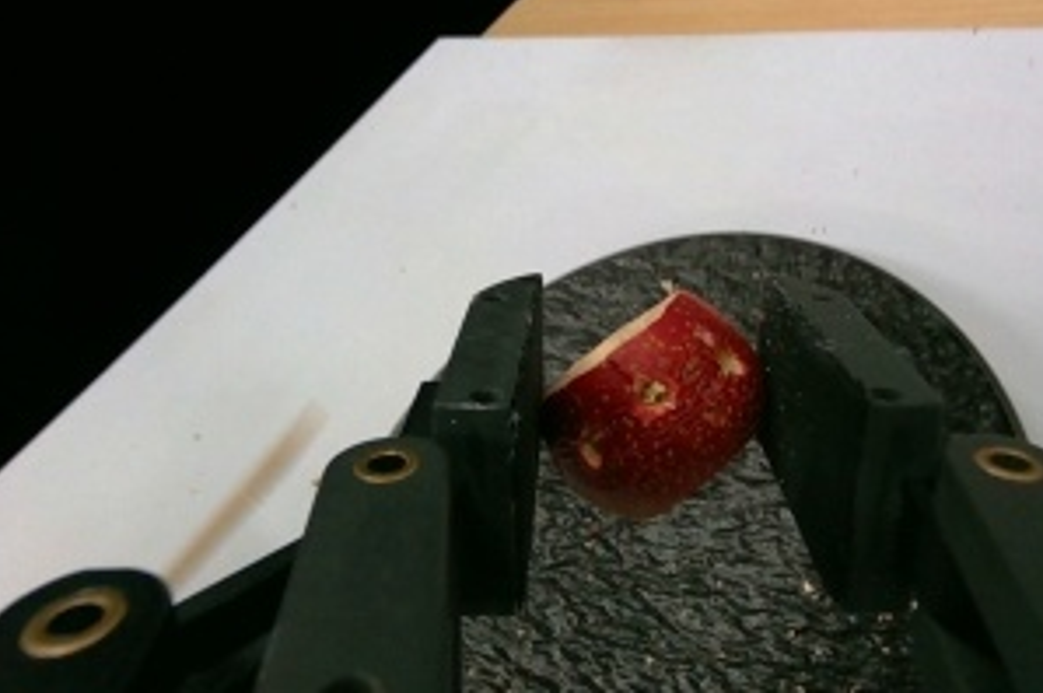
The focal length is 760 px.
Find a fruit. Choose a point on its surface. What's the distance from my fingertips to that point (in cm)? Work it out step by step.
Where the fingertips would meet: pixel (650, 317), depth ≈ 11.2 cm
Fruit: pixel (649, 407), depth ≈ 8.9 cm
Ahead = object depth - fingertip depth = 8.9 - 11.2 = -2.3 cm
Right of the fingertips ≈ -0.2 cm
Down from the fingertips ≈ 0.9 cm
Distance = √(ahead² + right² + down²) = √((-2.3)² + (-0.2)² + 0.9²) = 2.5 cm
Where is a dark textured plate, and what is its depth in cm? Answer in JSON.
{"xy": [680, 603], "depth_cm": 20.3}
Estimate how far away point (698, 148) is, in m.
0.344
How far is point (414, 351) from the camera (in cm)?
34.8
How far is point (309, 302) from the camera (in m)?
0.426
